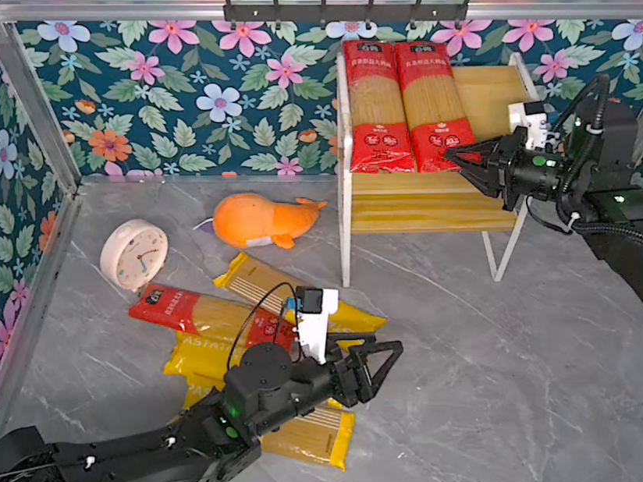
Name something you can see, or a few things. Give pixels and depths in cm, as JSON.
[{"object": "round pink alarm clock", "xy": [134, 252], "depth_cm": 100.8}, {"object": "black hook rail", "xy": [277, 13], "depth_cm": 93.5}, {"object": "orange plush whale toy", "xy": [247, 219], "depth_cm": 107.0}]
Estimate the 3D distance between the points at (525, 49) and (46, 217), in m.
1.00
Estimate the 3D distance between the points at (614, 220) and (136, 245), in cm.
75.4
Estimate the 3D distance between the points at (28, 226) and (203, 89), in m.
0.44
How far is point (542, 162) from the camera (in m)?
0.70
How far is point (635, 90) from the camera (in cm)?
109.6
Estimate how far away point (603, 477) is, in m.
0.85
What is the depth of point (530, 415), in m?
0.91
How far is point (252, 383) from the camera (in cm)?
60.3
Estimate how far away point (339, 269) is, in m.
1.03
